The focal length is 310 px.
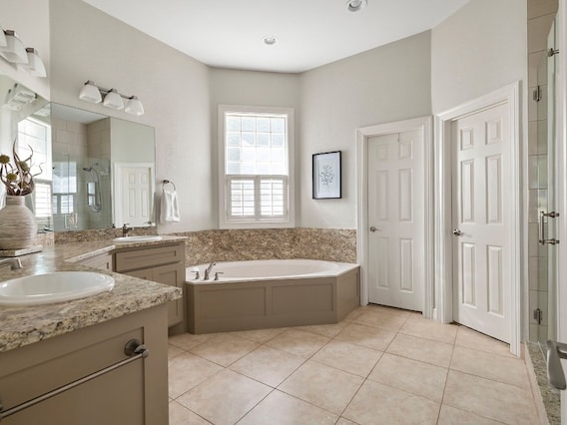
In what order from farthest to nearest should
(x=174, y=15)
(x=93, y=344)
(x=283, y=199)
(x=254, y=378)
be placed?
(x=283, y=199)
(x=174, y=15)
(x=254, y=378)
(x=93, y=344)

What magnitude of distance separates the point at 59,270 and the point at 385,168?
3161mm

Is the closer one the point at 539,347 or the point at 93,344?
the point at 93,344

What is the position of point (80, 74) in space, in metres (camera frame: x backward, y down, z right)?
(-2.57, -1.19, -1.76)

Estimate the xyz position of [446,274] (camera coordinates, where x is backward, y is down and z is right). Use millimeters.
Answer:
(-3067, 611, 1590)

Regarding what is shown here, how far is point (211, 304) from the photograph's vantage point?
2.83 metres

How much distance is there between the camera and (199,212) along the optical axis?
362cm

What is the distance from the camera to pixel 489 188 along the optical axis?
2709 millimetres

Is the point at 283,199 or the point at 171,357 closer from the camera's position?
the point at 171,357

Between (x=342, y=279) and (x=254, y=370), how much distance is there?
1390 millimetres

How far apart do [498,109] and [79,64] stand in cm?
356

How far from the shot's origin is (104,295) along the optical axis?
0.92 metres

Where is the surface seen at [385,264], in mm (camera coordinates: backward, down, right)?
(-3546, 599, 1161)

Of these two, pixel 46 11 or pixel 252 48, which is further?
pixel 252 48

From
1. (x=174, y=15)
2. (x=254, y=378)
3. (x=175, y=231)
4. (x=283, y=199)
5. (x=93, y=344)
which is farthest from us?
(x=283, y=199)

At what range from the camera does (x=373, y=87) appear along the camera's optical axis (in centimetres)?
351

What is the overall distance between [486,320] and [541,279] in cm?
68

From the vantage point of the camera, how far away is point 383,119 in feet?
11.3

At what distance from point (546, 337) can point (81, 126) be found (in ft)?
13.0

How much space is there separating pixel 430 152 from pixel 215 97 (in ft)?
8.37

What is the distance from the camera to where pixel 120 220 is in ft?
9.51

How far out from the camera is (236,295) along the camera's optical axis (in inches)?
113

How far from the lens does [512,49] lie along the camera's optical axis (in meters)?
2.39
